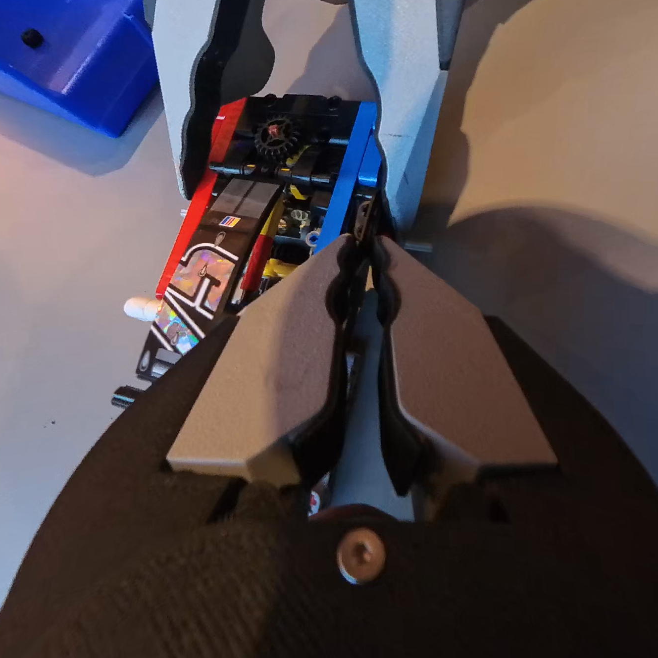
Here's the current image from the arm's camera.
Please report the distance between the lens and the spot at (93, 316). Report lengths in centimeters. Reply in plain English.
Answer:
Around 24.0 centimetres.
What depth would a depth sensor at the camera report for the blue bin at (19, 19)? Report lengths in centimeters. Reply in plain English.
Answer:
The depth is 31.8 centimetres.
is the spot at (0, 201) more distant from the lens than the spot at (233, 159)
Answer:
Yep.
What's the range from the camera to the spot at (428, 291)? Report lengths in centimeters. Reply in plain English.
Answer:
Approximately 10.0 centimetres.
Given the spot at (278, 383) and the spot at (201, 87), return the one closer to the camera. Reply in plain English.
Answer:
The spot at (278, 383) is closer to the camera.
